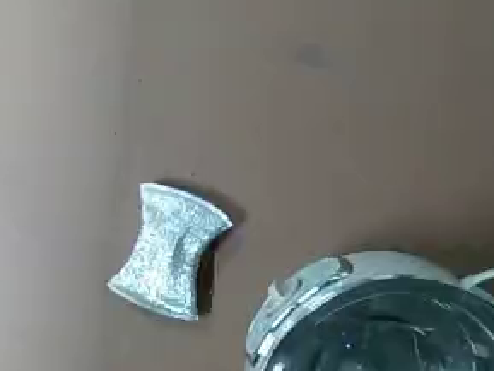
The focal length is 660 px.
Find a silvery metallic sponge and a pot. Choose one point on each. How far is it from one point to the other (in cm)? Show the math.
Silvery metallic sponge: at (180, 223), depth ≈ 63.4 cm
Pot: at (376, 342), depth ≈ 63.5 cm
Difference in the image plane ≈ 22.0 cm
Depth difference = 63.5 - 63.4 = 0.1 cm
Straight-line distance = sqrt(difference in the image plane^2 + depth difference^2) = sqrt(22.0^2 + 0.1^2) = 22.0 cm
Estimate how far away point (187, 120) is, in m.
0.638
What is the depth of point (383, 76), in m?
0.632
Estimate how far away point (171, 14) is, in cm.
62.8
